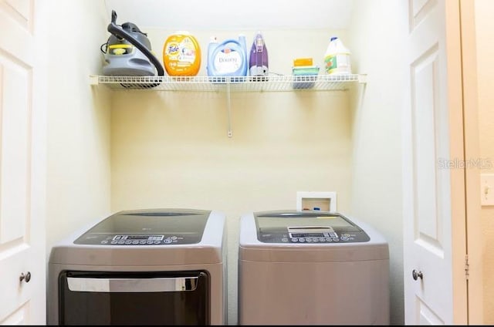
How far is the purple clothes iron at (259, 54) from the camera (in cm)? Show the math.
Opposite edges: (258, 33), (258, 81)
True size across the view ≈ 27.5 cm
Apparent size = 81 − 33 = 48 px
Focal length ≈ 330 px
Depth = focal length × true size / apparent size = 330 × 27.5 / 48 = 189.1 cm
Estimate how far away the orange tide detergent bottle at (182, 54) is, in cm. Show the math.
Opposite edges: (182, 32), (182, 77)
True size across the view ≈ 24.8 cm
Apparent size = 77 − 32 = 45 px
Depth = focal length × true size / apparent size = 330 × 24.8 / 45 = 181.9 cm
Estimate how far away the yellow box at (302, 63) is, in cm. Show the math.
Opposite edges: (293, 62), (313, 62)
True size across the view ≈ 11.4 cm
Apparent size = 313 − 293 = 20 px
Depth = focal length × true size / apparent size = 330 × 11.4 / 20 = 188.1 cm
